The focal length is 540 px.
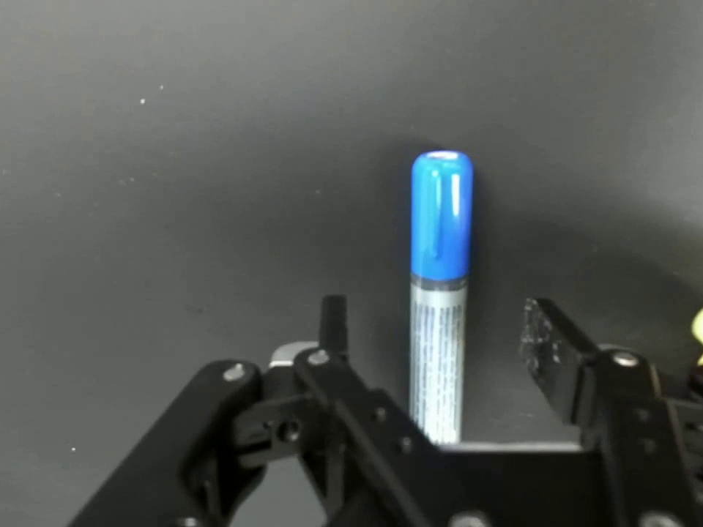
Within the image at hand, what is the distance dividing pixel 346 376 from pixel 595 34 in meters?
0.12

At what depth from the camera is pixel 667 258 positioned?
177mm

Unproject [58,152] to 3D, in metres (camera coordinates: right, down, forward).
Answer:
(-0.094, -0.036, 0.171)

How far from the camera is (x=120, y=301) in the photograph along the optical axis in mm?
191

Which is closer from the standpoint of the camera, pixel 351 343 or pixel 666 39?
pixel 666 39

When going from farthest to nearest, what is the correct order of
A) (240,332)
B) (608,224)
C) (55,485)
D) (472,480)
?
(55,485) > (240,332) > (608,224) > (472,480)

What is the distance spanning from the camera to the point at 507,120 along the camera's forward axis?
0.16 metres

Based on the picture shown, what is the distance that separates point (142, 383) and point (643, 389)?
0.559 ft

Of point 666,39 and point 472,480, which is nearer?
point 472,480

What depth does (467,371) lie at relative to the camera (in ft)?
0.65

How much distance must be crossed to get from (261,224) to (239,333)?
0.04 metres

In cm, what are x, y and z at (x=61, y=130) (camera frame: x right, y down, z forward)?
(-9.2, -4.2, 16.8)

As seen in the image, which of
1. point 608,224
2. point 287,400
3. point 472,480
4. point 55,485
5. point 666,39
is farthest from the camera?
point 55,485

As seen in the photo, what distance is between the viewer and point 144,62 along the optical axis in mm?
159

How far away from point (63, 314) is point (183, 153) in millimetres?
79

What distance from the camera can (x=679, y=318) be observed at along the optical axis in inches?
7.29

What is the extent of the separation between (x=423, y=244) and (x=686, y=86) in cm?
8.7

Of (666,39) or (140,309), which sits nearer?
(666,39)

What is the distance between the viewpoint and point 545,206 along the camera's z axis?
0.563ft

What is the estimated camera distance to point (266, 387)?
0.394ft

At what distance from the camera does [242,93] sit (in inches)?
6.37

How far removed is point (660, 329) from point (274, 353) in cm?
13.4

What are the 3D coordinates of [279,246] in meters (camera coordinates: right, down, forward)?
(-0.024, -0.006, 0.181)
